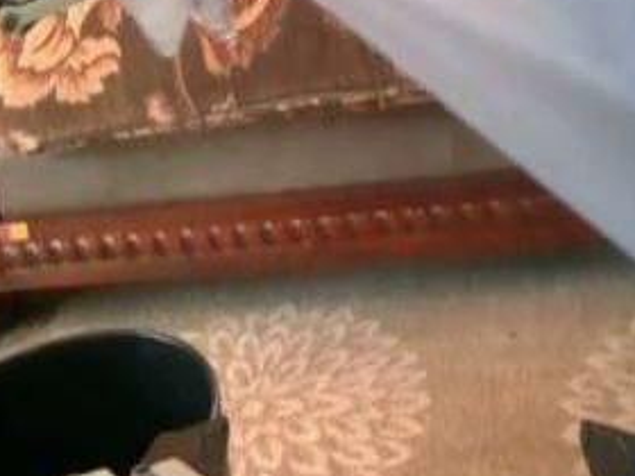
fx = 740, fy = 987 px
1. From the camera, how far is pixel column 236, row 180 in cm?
103.8 cm
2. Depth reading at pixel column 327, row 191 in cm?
102.4 cm
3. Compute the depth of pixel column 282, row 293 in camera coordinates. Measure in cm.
116.8 cm
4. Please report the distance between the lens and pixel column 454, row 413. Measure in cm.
87.4 cm
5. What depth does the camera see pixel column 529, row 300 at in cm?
103.9 cm
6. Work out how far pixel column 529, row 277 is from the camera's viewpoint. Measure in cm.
108.3 cm
